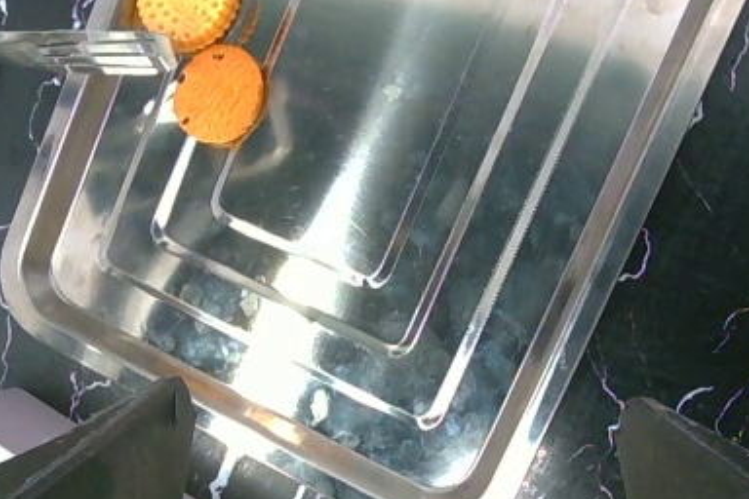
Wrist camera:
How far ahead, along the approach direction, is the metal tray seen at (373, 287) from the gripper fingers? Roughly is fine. 0.14 m.
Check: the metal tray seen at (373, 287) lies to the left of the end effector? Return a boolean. True
